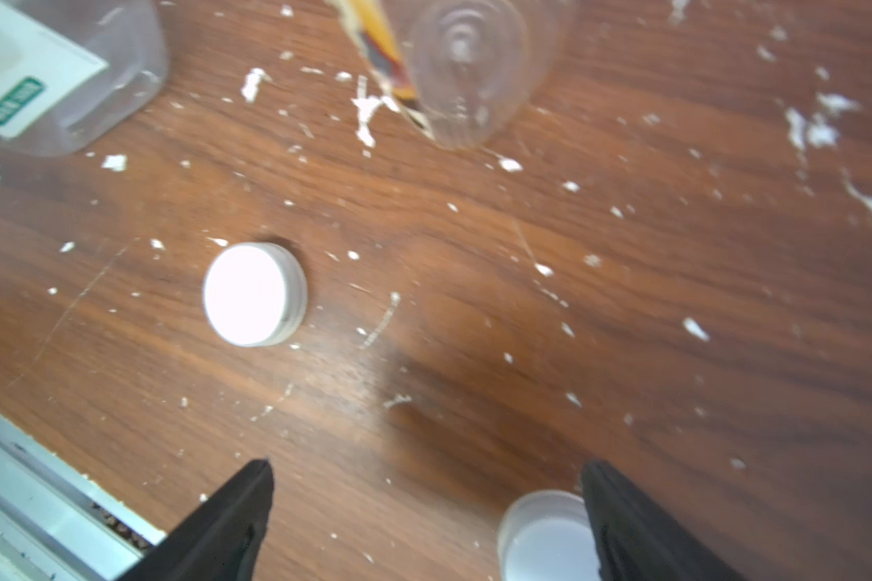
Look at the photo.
fingertip offset to the squarish bottle at pixel column 33, row 52 - left 14.7 centimetres, then up 10.1 centimetres, then forward 9.3 centimetres
the white bottle cap at pixel column 255, row 281 ahead of fingertips along the gripper's axis - 6.3 centimetres
end effector lateral offset to the white bottle cap at pixel column 255, row 281 - left 6.5 centimetres
